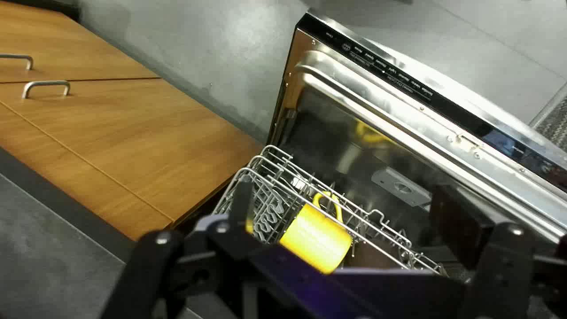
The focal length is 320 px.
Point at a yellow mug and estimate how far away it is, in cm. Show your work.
Pixel: (316, 238)
Opposite edges: (292, 222), (343, 257)
Size in pixels = sqrt((343 - 292)**2 + (257 - 222)**2) = 62 px
Actual size ~ 10.1 cm
Distance = focal length * actual size / size in pixels = 320 * 10.1 / 62 = 52.1 cm
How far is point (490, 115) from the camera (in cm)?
46.9
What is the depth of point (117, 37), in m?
1.315
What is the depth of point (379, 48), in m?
0.479
